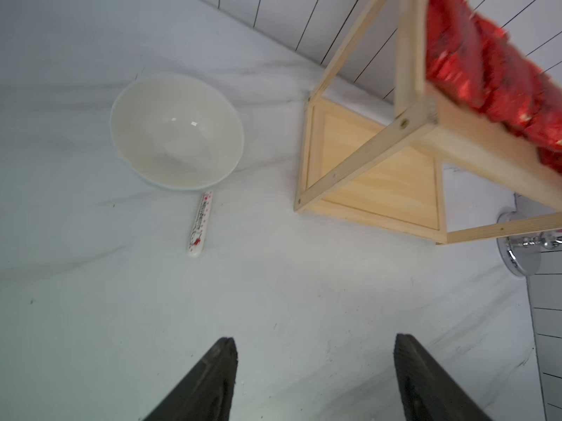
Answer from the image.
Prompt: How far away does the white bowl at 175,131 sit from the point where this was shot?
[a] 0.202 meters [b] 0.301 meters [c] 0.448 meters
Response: [b]

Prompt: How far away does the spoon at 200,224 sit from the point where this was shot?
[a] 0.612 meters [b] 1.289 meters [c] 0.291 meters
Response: [c]

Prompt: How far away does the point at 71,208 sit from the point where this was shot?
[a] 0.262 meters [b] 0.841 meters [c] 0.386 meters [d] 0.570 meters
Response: [a]

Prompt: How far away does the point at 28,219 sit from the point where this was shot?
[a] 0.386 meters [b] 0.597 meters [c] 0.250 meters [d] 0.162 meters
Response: [c]

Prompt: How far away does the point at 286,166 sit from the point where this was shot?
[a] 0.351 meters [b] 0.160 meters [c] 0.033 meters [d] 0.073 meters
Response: [a]

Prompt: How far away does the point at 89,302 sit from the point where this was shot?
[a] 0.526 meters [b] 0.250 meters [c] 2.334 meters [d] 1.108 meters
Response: [b]

